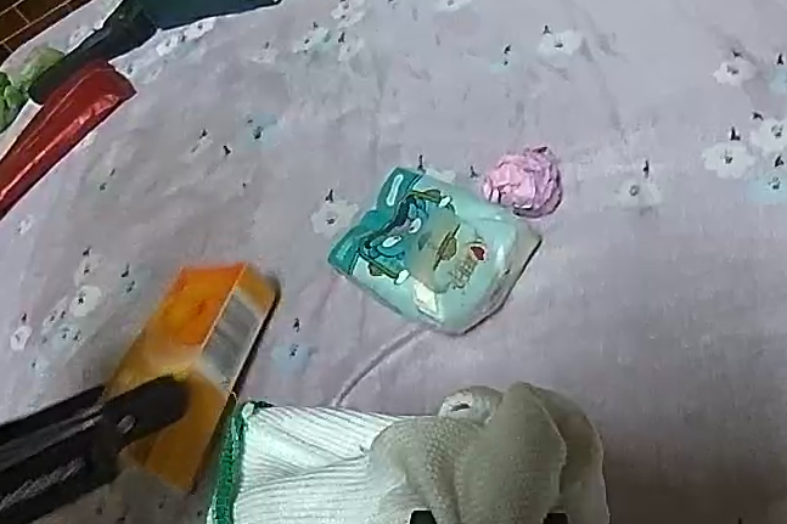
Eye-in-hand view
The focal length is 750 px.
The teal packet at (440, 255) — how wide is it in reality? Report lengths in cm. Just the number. 5.4
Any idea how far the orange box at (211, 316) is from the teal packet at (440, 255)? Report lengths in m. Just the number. 0.108
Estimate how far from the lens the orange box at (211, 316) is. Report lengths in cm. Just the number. 30.1
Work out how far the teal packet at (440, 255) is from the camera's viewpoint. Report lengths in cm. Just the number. 26.5
